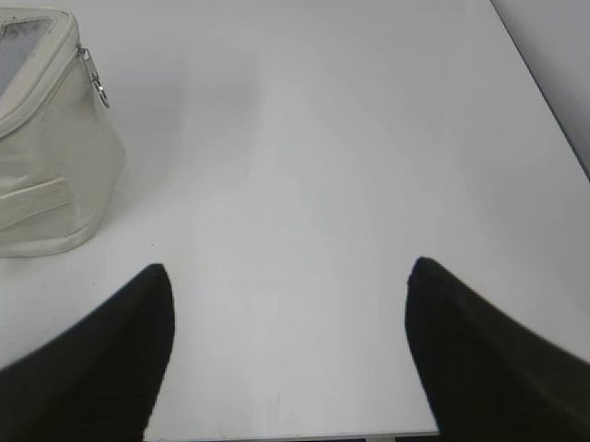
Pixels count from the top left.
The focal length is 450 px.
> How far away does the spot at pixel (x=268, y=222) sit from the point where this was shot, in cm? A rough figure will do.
Depth: 37 cm.
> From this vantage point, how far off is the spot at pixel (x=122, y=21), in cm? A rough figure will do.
About 56 cm from the camera.
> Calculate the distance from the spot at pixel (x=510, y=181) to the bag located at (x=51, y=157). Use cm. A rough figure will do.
35 cm or so.
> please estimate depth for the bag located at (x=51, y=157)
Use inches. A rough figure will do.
About 12 in from the camera.
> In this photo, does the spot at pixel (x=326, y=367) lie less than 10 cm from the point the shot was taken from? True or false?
False.
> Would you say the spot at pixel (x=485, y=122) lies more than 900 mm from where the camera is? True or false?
False.
